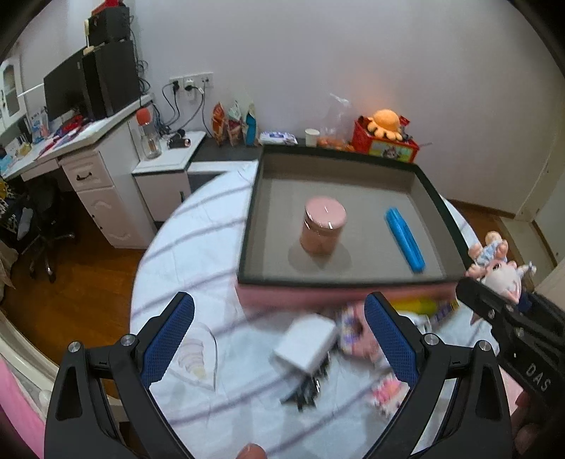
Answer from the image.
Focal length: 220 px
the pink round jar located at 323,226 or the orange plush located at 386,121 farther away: The orange plush.
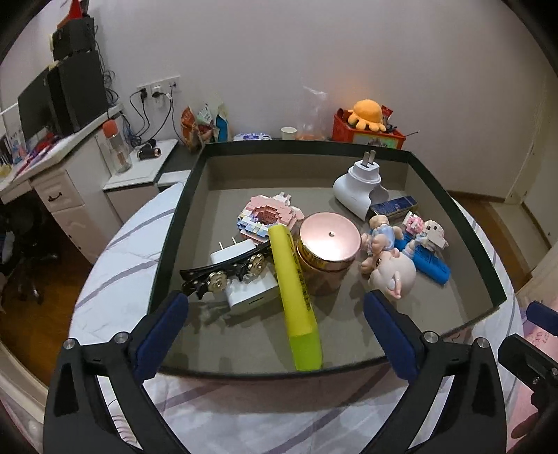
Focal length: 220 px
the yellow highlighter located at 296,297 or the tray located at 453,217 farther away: The tray.
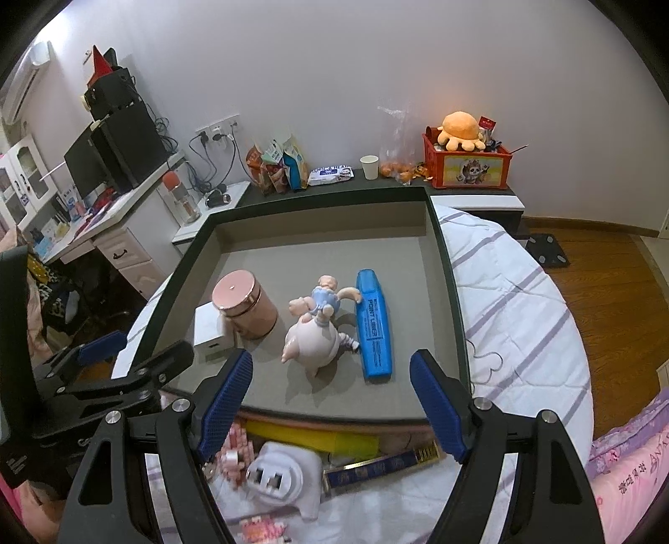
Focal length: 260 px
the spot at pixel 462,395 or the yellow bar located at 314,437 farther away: The yellow bar located at 314,437.
